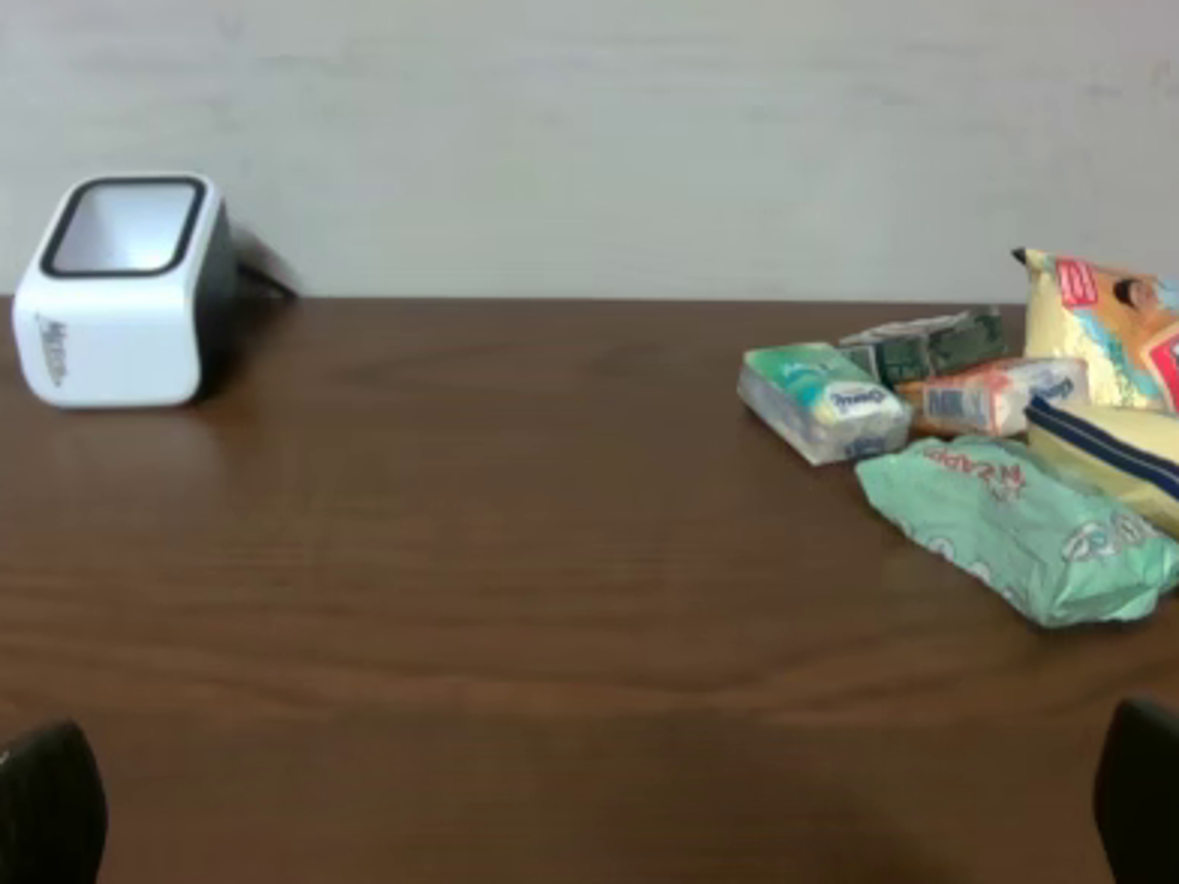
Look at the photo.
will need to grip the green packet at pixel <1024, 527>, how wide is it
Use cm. 4.7
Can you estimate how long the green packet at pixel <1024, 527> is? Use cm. 10.4
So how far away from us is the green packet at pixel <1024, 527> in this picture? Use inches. 14.0
